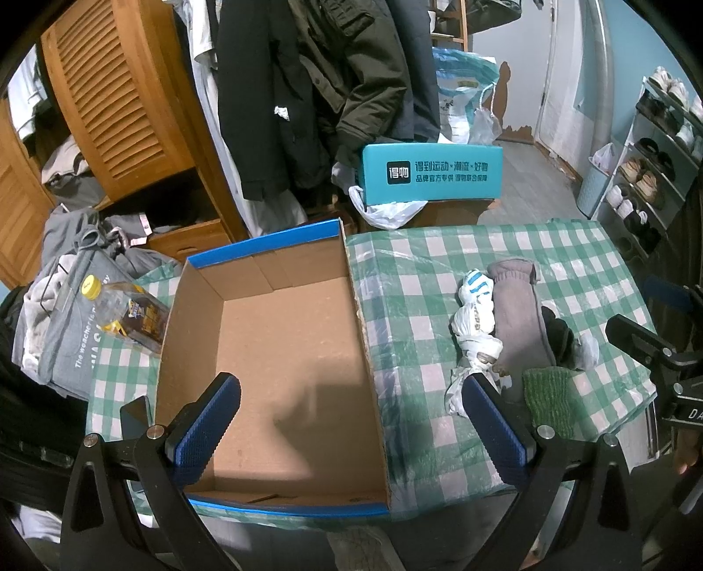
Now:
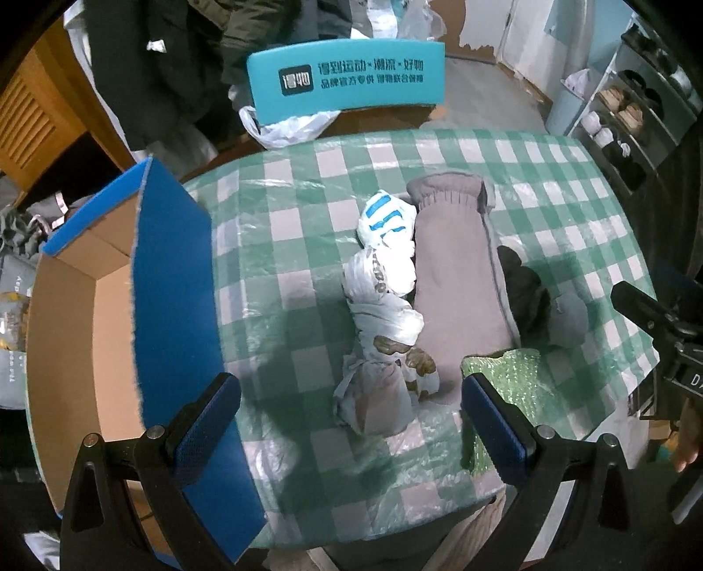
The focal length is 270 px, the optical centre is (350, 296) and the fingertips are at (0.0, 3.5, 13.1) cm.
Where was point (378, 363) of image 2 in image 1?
[478, 369]
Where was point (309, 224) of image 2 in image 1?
[426, 287]
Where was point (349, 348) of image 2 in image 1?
[456, 364]
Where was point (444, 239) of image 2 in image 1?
[512, 300]
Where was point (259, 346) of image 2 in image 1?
[400, 361]
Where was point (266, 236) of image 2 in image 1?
[399, 291]
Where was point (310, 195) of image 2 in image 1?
[424, 267]
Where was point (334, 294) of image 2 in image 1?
[444, 333]
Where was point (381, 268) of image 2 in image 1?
[478, 315]
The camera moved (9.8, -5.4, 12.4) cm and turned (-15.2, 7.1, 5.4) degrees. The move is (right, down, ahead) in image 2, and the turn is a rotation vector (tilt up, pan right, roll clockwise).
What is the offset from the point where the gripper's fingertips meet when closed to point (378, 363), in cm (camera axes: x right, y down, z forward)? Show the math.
Match in image 1: (478, 369)
Lens distortion: too large to triangulate
Estimated depth ≈ 18.7 cm
Right of the camera ≈ 2.0 cm
Down from the camera ≈ 4.8 cm
From the fingertips = (right, down, depth) − fingertips = (2.0, 4.8, 18.7) − (0.0, 3.5, 13.1) = (2.0, 1.3, 5.6) cm
Between the fingers? no
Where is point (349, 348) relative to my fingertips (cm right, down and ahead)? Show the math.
Match in image 1: (456, 364)
Lens distortion: too large to triangulate
Estimated depth ≈ 22.4 cm
Right of the camera = (x − centre x) × depth ÷ focal length = (349 − 350) × 22.4 ÷ 270 = -0.1 cm
Down from the camera = (y − centre y) × depth ÷ focal length = (348 − 296) × 22.4 ÷ 270 = 4.3 cm
From the fingertips = (right, down, depth) − fingertips = (-0.1, 4.3, 22.4) − (0.0, 3.5, 13.1) = (-0.1, 0.8, 9.3) cm
Between the fingers? no
